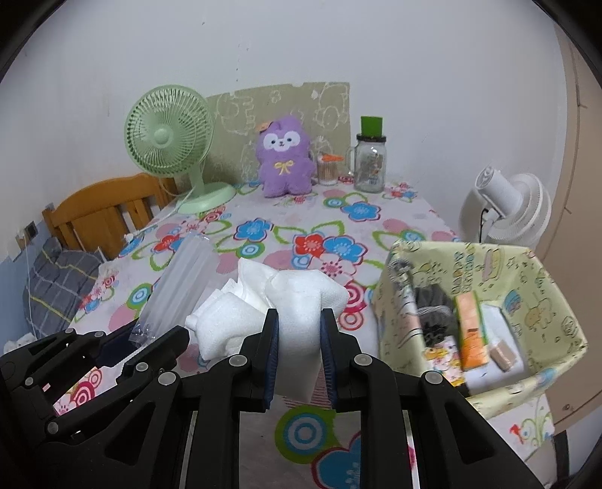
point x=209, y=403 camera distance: 55 millimeters
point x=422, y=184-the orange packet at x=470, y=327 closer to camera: The orange packet at x=470, y=327
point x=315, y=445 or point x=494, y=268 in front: Point x=315, y=445
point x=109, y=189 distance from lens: 609 millimeters
